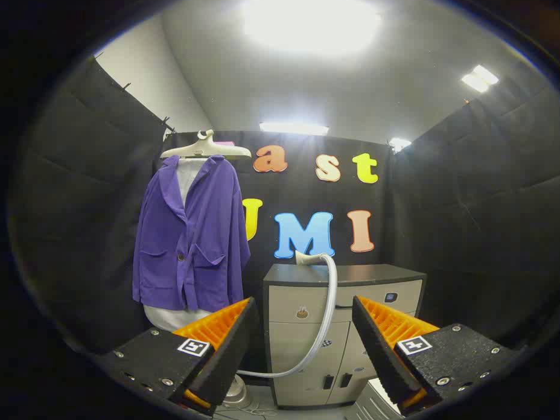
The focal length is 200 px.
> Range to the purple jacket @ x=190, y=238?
54.4 centimetres
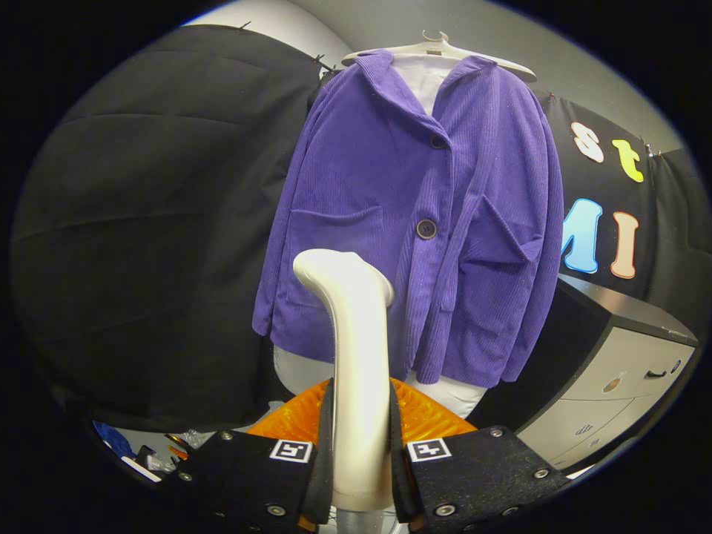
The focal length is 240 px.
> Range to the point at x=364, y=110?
25.8 centimetres
